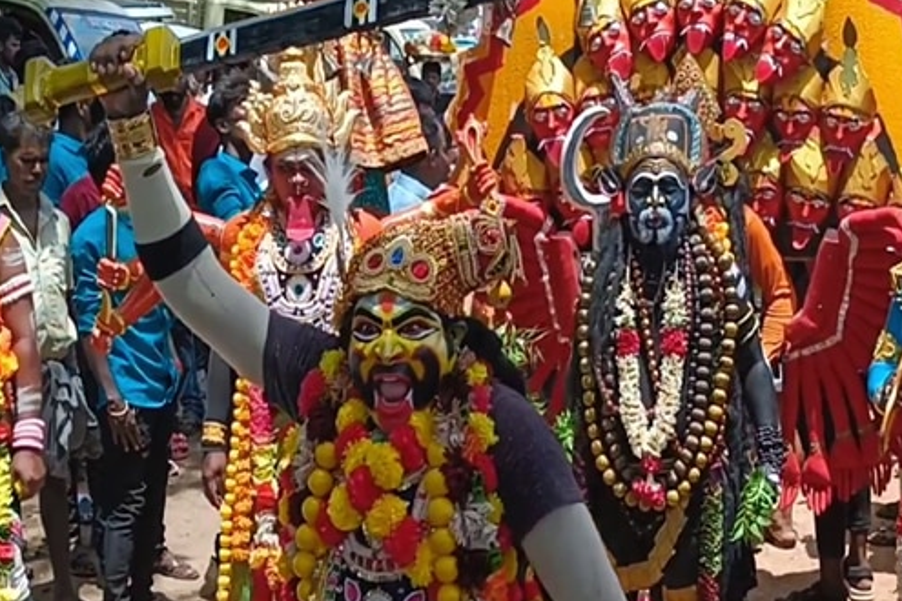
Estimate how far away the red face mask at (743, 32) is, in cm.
573.8
